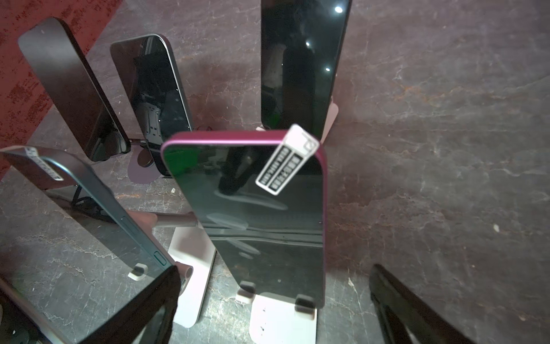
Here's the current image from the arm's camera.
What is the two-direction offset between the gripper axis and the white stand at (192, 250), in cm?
You'd move 10.2 cm left and 10.8 cm down.
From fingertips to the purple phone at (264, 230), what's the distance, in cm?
roughly 2.2 cm
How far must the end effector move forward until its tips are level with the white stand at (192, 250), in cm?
Roughly 11.3 cm.
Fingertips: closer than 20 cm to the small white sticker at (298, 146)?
Yes.
